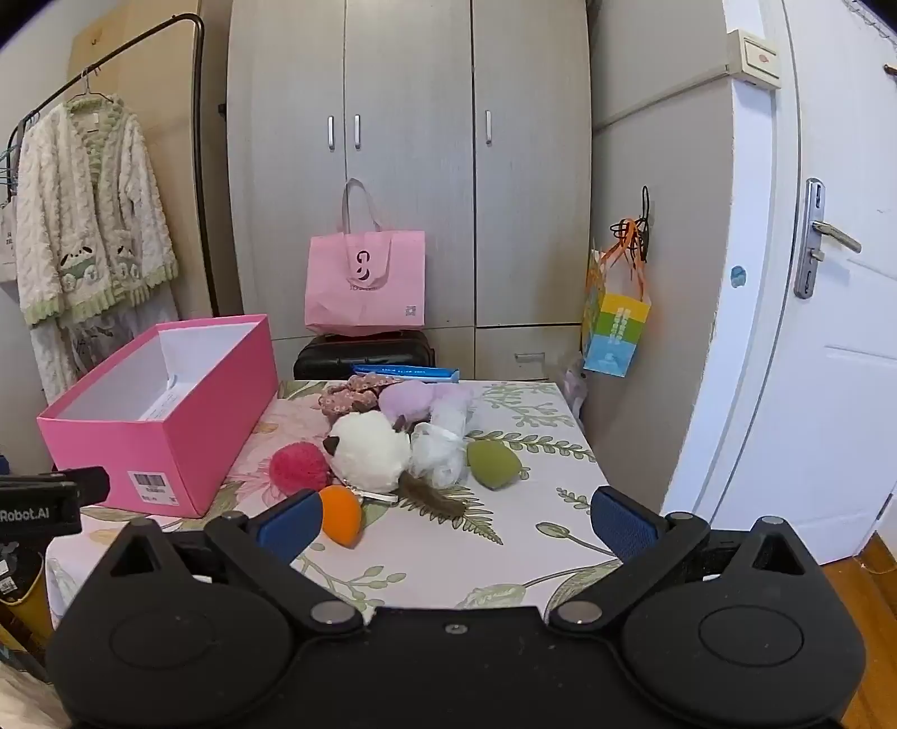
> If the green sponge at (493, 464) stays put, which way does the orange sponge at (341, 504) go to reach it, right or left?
right
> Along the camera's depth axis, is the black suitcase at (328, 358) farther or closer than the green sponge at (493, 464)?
farther
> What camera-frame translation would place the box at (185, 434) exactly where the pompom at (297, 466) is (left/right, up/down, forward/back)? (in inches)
3.7 in to the right, then 1.2 in down, then 1.8 in forward
